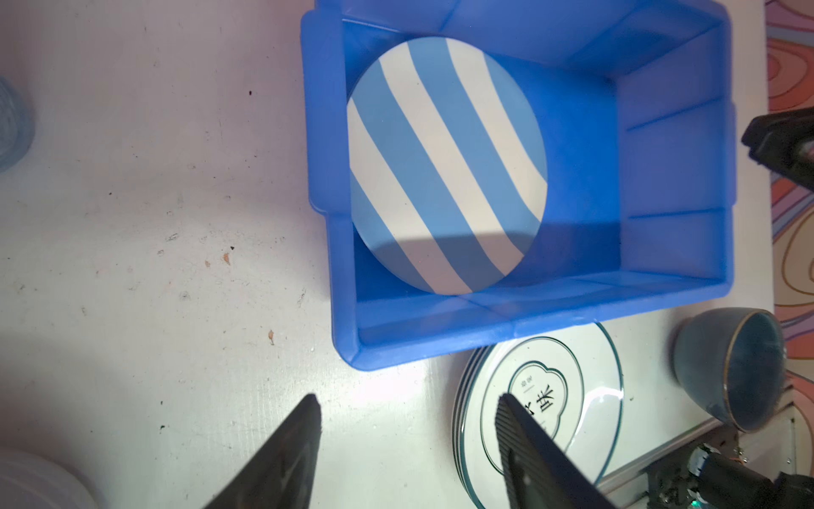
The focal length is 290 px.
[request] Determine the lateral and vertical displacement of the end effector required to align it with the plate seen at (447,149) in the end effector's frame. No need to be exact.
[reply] Right: 4 cm; up: 5 cm.
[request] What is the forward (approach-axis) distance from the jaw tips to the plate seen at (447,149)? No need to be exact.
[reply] 19 cm.
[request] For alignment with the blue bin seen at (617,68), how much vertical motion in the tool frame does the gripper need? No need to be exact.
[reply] Up: 11 cm.
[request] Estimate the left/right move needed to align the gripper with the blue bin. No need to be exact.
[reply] Right: 23 cm.
